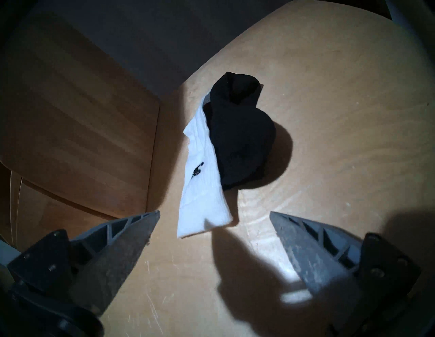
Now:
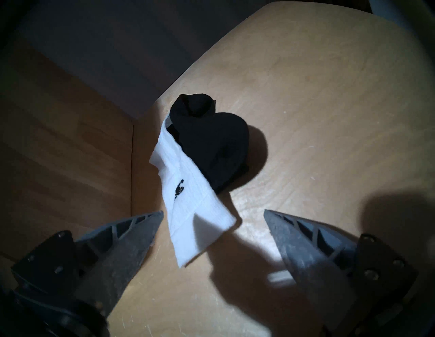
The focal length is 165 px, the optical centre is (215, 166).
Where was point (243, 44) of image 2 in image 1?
[262, 36]
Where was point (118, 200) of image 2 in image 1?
[141, 161]
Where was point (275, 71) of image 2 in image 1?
[283, 61]
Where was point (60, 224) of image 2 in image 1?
[92, 169]
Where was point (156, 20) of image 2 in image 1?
[187, 9]
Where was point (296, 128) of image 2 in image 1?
[290, 107]
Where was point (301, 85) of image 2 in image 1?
[302, 73]
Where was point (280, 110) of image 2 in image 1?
[280, 93]
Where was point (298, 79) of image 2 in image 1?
[300, 68]
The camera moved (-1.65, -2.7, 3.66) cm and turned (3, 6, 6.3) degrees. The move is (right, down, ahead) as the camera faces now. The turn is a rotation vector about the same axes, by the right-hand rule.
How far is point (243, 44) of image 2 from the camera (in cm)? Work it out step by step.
Match in image 1: (262, 36)
Lens distortion: too large to triangulate
Depth ≈ 26.0 cm
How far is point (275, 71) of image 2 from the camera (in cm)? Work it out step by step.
Match in image 1: (283, 61)
Lens distortion: too large to triangulate
Depth ≈ 18.3 cm
